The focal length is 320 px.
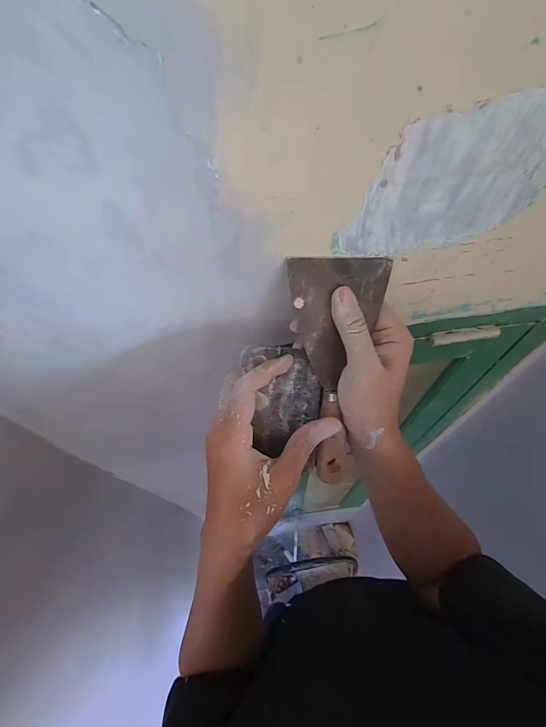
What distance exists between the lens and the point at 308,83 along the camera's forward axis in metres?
0.16

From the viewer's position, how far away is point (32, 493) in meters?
0.44

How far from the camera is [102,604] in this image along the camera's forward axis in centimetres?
51.5

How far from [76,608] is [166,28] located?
2.196ft

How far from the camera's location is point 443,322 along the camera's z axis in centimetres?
38.0

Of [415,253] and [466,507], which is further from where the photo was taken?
[466,507]

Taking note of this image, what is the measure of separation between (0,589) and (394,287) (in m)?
0.58

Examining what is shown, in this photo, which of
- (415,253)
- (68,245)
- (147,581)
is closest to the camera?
(68,245)

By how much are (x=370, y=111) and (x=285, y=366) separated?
0.17m

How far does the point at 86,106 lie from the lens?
0.499 ft

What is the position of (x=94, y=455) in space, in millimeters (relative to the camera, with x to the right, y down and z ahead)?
(-295, 152, 529)

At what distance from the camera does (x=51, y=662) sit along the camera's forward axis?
0.44 meters

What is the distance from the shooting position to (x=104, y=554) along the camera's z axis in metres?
0.54

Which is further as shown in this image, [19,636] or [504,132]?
[19,636]

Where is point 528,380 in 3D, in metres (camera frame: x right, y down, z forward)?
(0.347, 0.023, 0.438)

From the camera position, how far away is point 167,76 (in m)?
0.15

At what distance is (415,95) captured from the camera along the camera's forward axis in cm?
17.0

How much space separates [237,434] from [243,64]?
0.21 metres

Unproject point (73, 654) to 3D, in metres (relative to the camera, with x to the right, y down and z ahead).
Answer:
(-0.291, 0.424, 0.467)

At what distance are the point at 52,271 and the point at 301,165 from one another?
17.9cm

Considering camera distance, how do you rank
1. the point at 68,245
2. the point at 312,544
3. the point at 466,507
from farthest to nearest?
the point at 312,544 → the point at 466,507 → the point at 68,245

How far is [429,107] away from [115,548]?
0.69 m

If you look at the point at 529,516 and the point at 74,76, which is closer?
the point at 74,76
